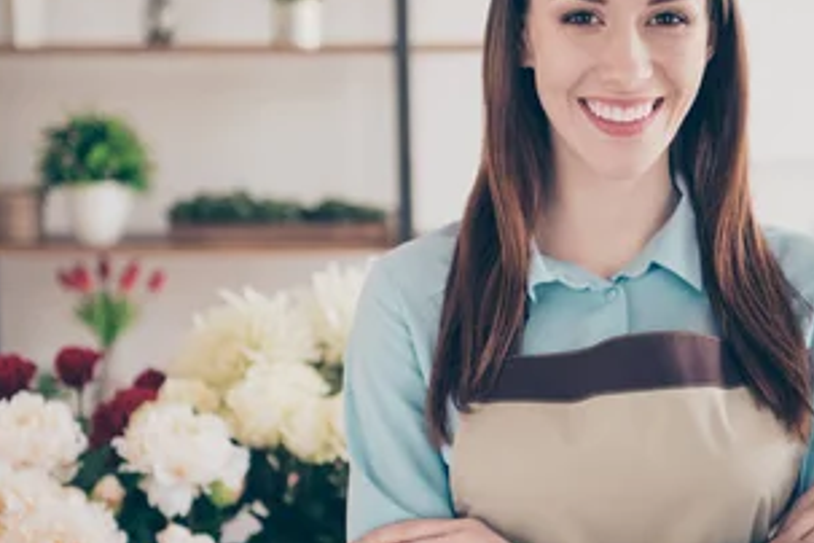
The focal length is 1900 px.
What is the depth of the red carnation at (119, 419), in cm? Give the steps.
Edges: (146, 388), (90, 447)
Actual span: about 7.6 cm
Span in pixels = sqrt((146 - 90)^2 + (447 - 388)^2) = 81 px
Depth = focal length * actual span / span in pixels = 1900 * 7.6 / 81 = 178.3 cm
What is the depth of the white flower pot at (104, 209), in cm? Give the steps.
Edges: (61, 191), (137, 192)
Actual span: about 16.6 cm
Span in pixels = sqrt((137 - 61)^2 + (192 - 191)^2) = 76 px
Depth = focal length * actual span / span in pixels = 1900 * 16.6 / 76 = 415.0 cm
